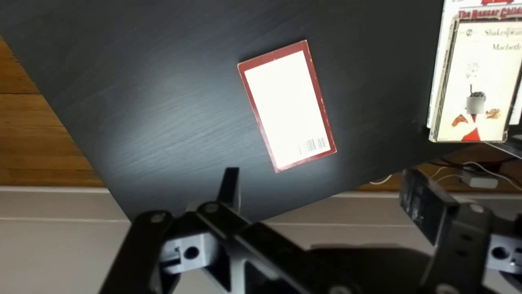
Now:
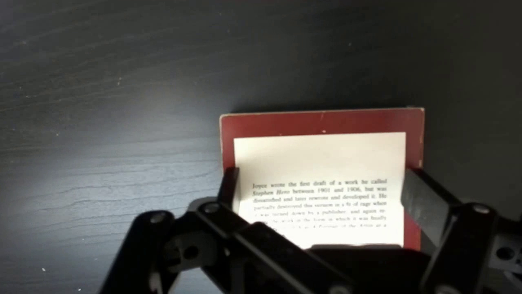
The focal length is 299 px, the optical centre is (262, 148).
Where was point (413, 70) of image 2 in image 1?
[300, 26]
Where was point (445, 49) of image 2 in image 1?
[309, 14]
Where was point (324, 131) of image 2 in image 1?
[274, 59]
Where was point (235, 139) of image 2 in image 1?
[245, 72]
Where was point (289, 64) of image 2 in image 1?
[254, 37]
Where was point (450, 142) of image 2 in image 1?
[322, 49]
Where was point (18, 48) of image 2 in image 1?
[149, 63]
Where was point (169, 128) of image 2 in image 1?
[217, 76]
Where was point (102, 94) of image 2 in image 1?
[187, 71]
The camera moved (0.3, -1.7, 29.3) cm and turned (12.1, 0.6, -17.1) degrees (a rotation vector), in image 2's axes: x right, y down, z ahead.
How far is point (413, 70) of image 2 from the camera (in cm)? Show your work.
Match in image 1: (300, 26)
Lens distortion: small
Without the rotation = (300, 26) rotated by (-12.1, -0.6, 17.1) degrees = (318, 109)
Parallax in x = 318 − 413 = -95 px
Pixels from centre = 318 − 262 = 56 px
Depth = (focal length × move right − pixels from centre × move ahead) ÷ parallax = (299 × 0.3 − 56 × 29.3) ÷ (-95) = (89.7 − 1640.8) ÷ (-95) = -1551.1 ÷ (-95) = 16.3 cm
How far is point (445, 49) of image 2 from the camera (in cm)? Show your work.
Match in image 1: (309, 14)
Lens distortion: small
Without the rotation = (309, 14) rotated by (-12.1, -0.6, 17.1) degrees = (329, 101)
Parallax in x = 329 − 445 = -116 px
Pixels from centre = 329 − 262 = 67 px
Depth = (focal length × move right − pixels from centre × move ahead) ÷ parallax = (299 × 0.3 − 67 × 29.3) ÷ (-116) = (89.7 − 1963.1) ÷ (-116) = -1873.4 ÷ (-116) = 16.2 cm
